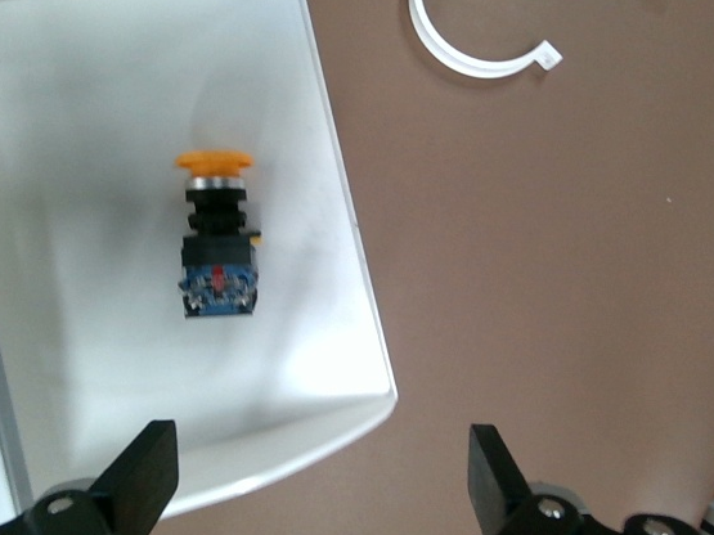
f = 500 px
Question: At what distance from the camera does pixel column 302, row 310 appear?
1. 17 inches
2. 11 inches
Answer: 2.

Question: How far is the drawer floor at column 88, row 138 from the button at column 216, row 247?
1. 2 inches
2. 4 inches
3. 6 inches
4. 1 inch
Answer: 2.

Question: From the camera, how far is the drawer floor at column 88, row 138?
1. 37 inches
2. 19 inches
3. 70 inches
4. 10 inches
Answer: 4.

